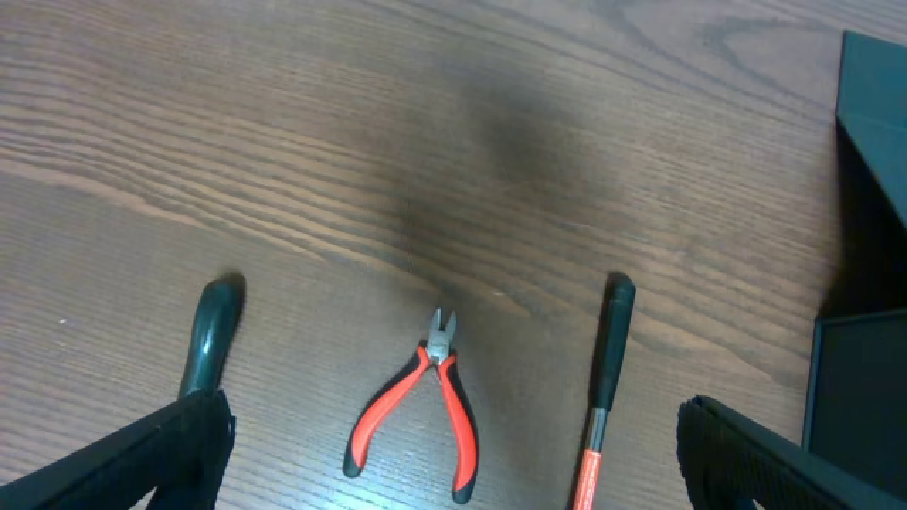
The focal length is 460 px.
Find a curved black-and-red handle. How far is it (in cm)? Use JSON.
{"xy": [391, 394], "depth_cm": 26.8}
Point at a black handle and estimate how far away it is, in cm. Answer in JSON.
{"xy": [218, 310], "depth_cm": 26.7}
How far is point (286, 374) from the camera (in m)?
0.28
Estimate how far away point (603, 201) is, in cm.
31.7
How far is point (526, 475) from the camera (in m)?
0.27
